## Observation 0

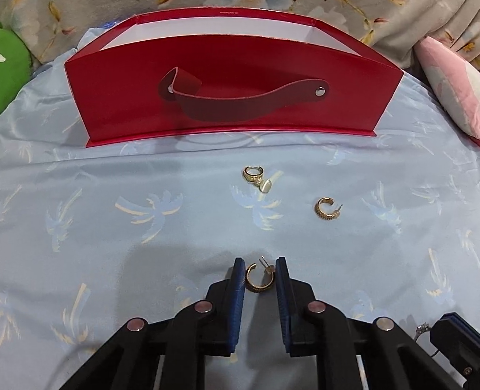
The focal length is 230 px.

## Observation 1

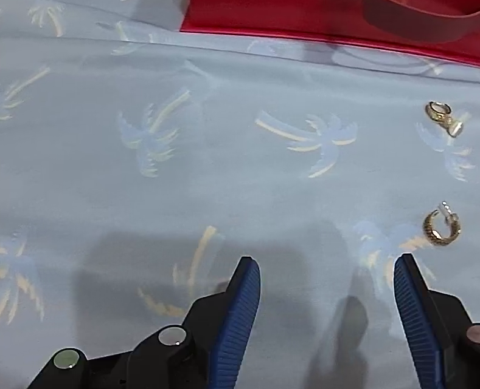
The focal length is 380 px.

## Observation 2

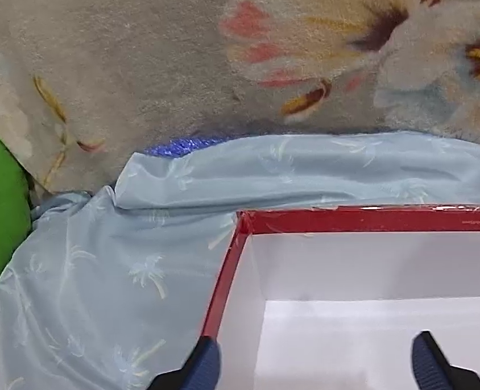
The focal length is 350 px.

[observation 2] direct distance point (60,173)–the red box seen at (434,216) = 44.8 centimeters
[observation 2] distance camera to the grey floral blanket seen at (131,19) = 29.7 centimeters
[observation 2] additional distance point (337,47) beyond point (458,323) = 7.7 centimeters
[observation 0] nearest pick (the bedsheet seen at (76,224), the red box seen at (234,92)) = The bedsheet
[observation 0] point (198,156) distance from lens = 18.1 centimeters
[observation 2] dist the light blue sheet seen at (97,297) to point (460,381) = 30.7 centimeters
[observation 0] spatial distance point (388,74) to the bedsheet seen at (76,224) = 30.7 centimeters
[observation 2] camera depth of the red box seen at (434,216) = 19.8 centimeters
